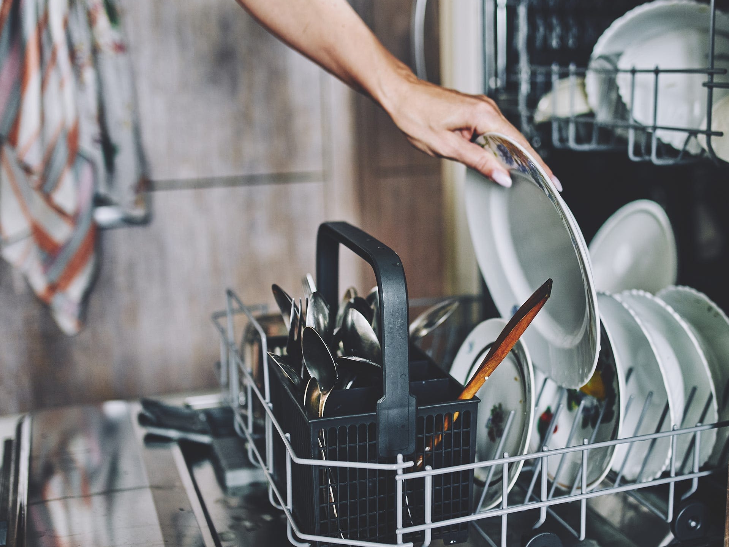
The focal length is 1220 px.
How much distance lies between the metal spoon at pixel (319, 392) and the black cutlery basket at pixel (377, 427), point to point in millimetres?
The distance is about 64 millimeters.
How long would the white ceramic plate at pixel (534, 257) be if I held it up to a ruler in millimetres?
It measures roughly 246 millimeters.
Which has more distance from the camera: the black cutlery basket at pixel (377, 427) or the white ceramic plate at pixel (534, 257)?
I think the white ceramic plate.
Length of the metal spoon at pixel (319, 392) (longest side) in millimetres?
Around 165 millimeters long.
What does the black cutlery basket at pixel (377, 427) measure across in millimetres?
149 millimeters
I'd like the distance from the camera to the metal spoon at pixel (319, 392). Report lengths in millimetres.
The depth is 948 millimeters.
